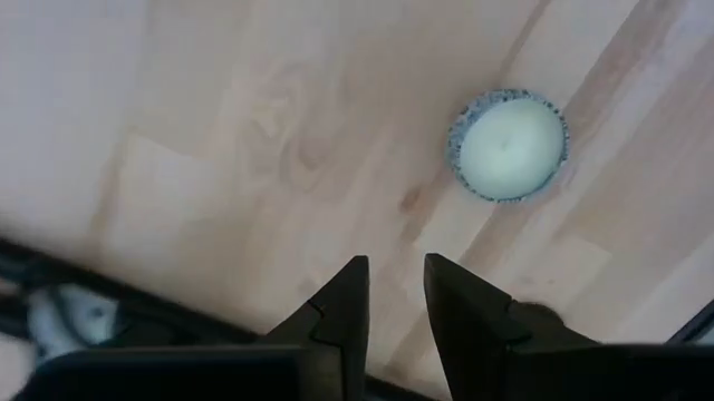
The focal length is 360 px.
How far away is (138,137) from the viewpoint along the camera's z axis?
0.221 meters

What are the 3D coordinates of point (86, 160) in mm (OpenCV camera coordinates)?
(-175, -28, 228)

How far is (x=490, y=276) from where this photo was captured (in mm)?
254

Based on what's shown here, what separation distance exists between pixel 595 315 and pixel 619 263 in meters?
0.047

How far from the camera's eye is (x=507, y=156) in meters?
0.186

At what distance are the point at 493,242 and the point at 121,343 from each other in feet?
0.820

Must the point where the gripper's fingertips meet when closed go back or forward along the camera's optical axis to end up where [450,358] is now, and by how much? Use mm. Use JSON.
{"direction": "back", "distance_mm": 25}

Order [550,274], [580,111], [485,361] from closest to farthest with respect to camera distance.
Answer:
[485,361] < [580,111] < [550,274]

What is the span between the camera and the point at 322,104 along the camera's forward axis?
0.209 meters

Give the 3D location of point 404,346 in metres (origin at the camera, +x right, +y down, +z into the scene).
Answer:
(0.035, 0.113, 0.284)

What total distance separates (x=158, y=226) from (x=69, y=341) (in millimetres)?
103

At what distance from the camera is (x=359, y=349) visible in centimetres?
7.8

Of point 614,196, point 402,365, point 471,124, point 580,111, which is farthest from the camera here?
point 402,365

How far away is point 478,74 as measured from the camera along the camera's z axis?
0.653 ft

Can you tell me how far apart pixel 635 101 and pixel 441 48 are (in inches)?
4.53

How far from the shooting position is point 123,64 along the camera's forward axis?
0.666ft

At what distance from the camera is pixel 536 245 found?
0.243 m

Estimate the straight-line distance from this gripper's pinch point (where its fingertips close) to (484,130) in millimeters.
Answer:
105

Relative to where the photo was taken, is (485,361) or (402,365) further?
(402,365)

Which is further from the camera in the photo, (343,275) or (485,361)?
(343,275)

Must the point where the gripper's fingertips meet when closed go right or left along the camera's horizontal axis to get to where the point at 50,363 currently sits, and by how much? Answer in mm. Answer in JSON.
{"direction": "left", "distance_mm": 41}

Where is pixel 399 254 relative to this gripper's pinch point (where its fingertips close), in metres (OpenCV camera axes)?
(0.017, 0.016, 0.140)

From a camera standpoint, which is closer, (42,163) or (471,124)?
(471,124)

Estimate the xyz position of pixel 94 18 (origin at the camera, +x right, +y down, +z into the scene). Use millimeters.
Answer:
(-144, -101, 193)

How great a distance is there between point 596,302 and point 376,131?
0.669ft

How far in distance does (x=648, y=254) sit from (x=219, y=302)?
307 mm

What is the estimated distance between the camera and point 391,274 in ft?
0.841
